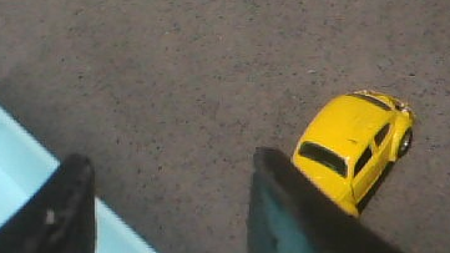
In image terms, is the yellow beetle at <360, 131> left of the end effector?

No.

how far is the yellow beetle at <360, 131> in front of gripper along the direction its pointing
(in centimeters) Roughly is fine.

Approximately 21 cm.

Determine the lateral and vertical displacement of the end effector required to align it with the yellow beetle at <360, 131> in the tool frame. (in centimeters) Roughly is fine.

11 cm to the right, 9 cm down.

